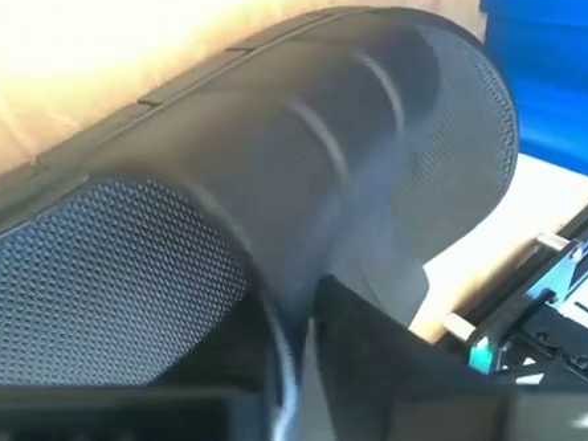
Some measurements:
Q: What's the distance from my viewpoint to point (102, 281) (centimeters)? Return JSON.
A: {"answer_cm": 9.0}
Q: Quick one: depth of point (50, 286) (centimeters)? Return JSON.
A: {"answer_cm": 8.5}
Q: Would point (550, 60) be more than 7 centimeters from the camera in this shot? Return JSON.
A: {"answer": true}
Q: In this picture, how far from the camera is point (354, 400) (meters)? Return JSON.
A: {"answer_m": 0.075}
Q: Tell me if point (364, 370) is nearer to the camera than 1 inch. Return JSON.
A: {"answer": false}
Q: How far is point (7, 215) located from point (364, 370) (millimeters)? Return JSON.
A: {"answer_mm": 72}
